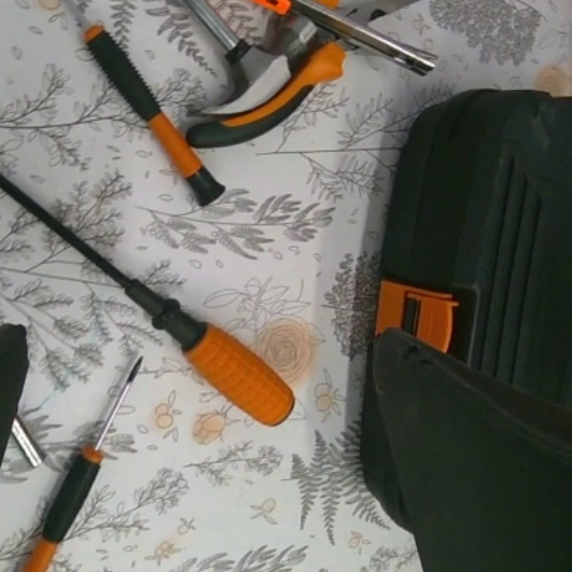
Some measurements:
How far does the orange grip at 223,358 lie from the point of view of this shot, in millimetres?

276 mm

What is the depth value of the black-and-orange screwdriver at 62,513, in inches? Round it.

10 in

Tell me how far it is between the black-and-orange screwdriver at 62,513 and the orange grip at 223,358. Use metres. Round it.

0.10 m

